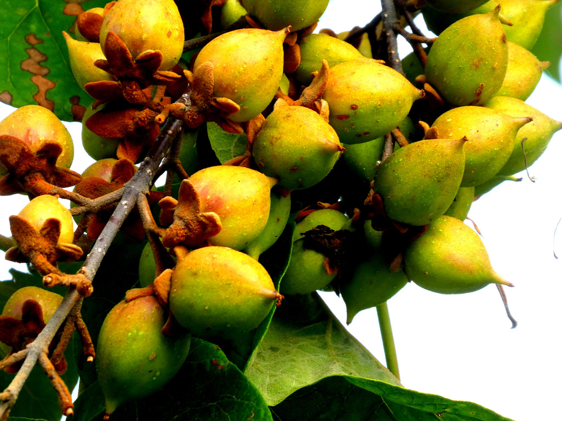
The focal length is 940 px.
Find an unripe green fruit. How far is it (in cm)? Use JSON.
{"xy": [220, 293], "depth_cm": 27.3}
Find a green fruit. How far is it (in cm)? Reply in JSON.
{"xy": [137, 352], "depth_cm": 27.6}
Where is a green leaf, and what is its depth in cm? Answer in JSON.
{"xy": [226, 142], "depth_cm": 34.6}
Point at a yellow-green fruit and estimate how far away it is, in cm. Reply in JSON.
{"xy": [450, 259], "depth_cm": 32.0}
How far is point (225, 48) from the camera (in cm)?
30.3
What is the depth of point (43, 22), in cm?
41.6
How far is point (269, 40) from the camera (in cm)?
31.1
